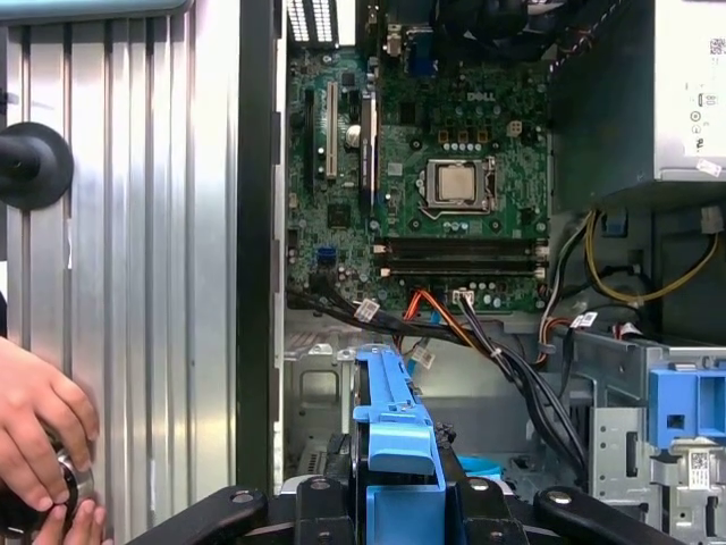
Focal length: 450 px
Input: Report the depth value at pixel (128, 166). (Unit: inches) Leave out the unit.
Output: 17.0
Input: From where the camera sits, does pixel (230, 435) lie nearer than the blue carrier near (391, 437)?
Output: nope
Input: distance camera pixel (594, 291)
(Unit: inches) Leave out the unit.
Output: 16.5
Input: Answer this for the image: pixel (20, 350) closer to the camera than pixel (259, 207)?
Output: nope
